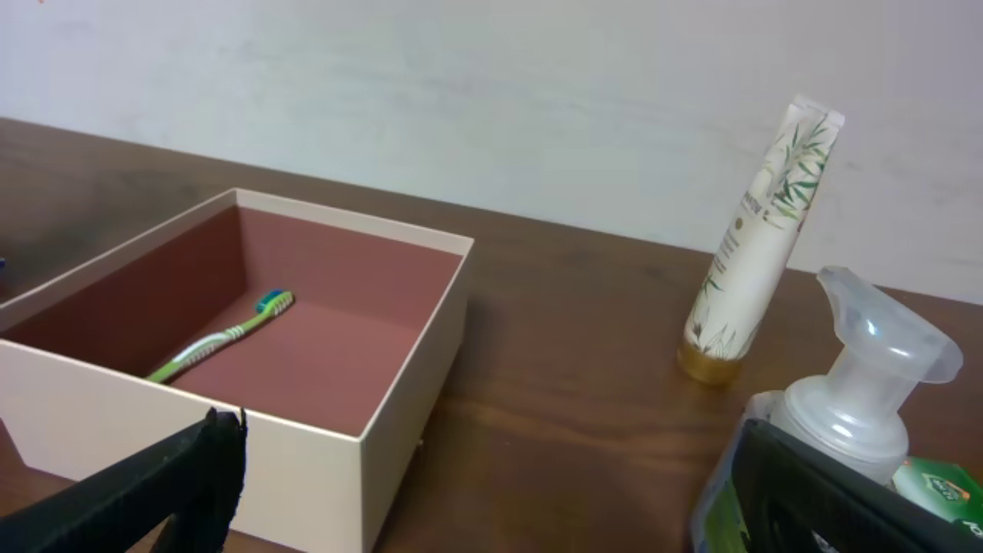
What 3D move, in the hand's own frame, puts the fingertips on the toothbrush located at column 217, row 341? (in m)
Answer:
0.191 metres to the left, 0.116 metres down and 0.224 metres forward
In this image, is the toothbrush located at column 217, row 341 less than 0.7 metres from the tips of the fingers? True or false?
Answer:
true
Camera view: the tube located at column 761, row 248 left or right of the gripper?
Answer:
right
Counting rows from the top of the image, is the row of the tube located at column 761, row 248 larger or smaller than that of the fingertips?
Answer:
smaller
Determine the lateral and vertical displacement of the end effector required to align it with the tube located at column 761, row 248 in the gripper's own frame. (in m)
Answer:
0.176 metres to the right and 0.047 metres down
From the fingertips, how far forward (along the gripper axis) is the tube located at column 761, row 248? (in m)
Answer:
approx. 0.229 metres
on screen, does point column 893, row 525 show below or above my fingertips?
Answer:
below
